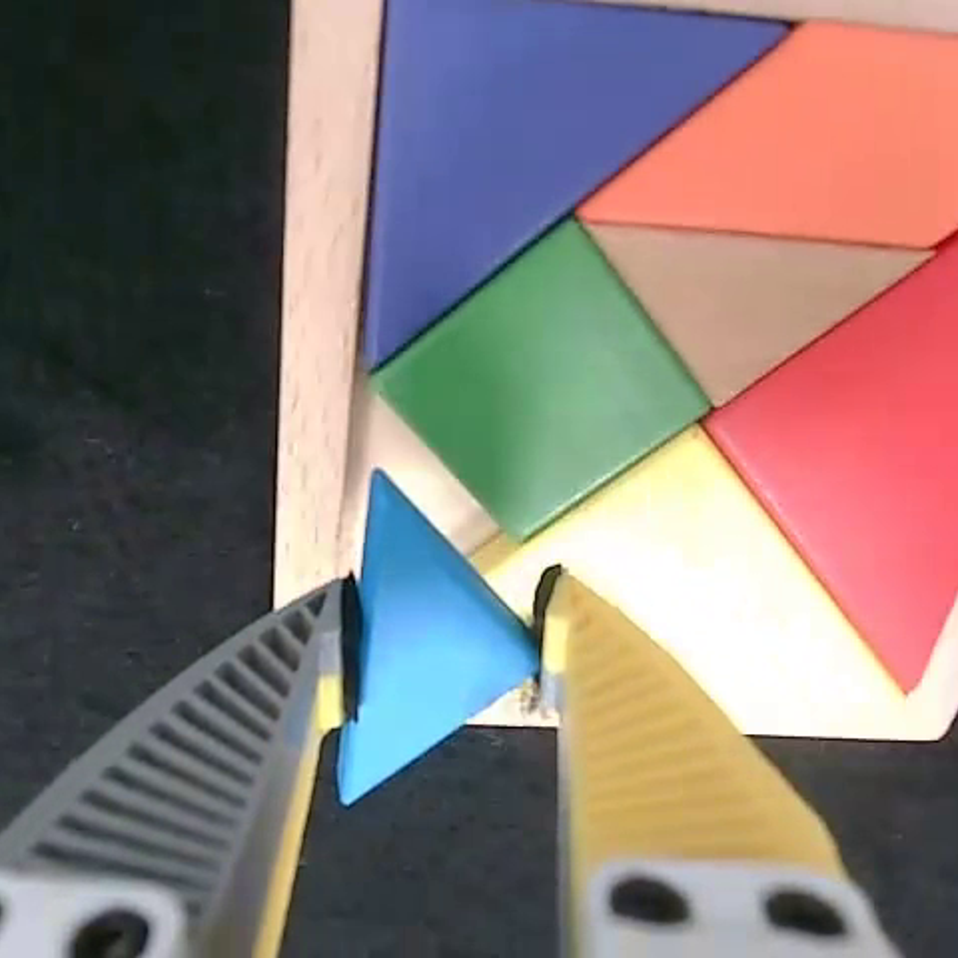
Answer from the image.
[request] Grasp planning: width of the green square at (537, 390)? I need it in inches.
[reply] 1.4
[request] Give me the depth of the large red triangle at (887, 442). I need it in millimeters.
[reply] 138
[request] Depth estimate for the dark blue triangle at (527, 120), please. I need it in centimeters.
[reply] 11.3
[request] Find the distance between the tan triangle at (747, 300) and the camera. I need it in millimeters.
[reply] 126
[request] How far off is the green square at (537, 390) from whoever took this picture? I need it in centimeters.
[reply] 12.9
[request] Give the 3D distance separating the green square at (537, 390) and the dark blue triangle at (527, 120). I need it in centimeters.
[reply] 3.6
